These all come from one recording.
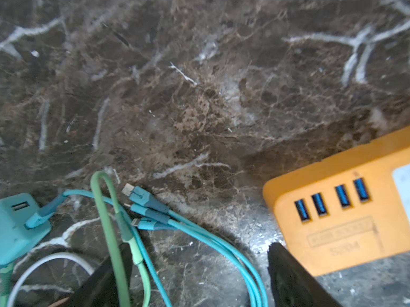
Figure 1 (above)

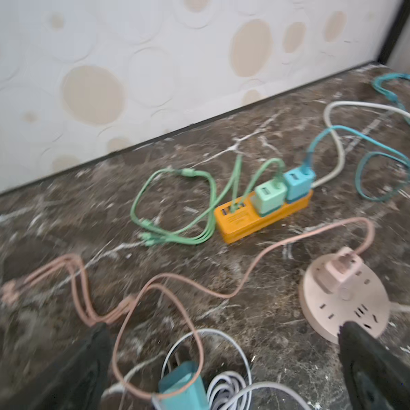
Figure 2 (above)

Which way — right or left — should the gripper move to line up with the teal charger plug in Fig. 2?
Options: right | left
right
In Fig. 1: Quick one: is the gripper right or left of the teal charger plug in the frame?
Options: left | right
right
